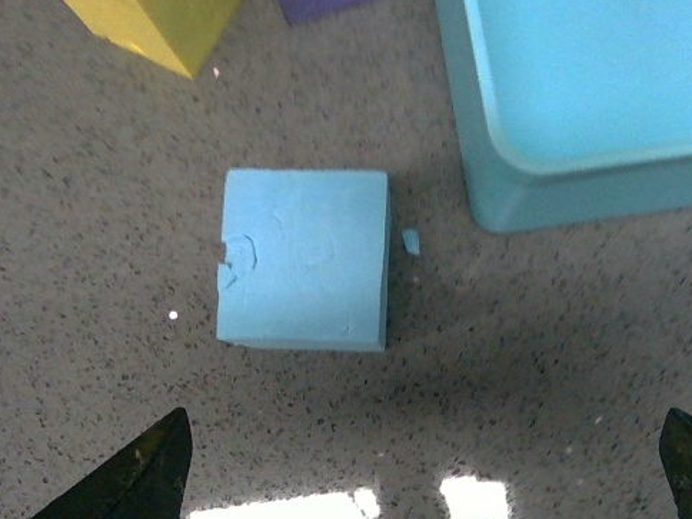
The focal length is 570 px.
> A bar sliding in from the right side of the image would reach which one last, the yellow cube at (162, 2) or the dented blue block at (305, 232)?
The yellow cube.
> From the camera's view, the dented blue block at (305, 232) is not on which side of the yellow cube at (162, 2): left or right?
Left.
